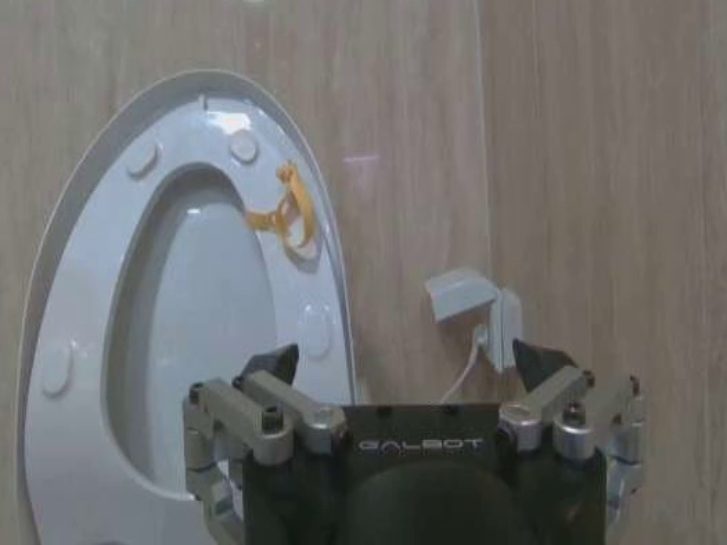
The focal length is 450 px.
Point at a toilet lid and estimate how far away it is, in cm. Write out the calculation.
Position in the image: (157, 292)
Edge pixels: (27, 308), (346, 308)
Apparent size = 346 - 27 = 319 px
True size ≈ 37.2 cm
Distance = focal length × true size / apparent size = 450 × 37.2 / 319 = 52.5 cm
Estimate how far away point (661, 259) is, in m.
0.42
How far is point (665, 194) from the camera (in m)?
0.41
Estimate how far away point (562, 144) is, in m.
0.60
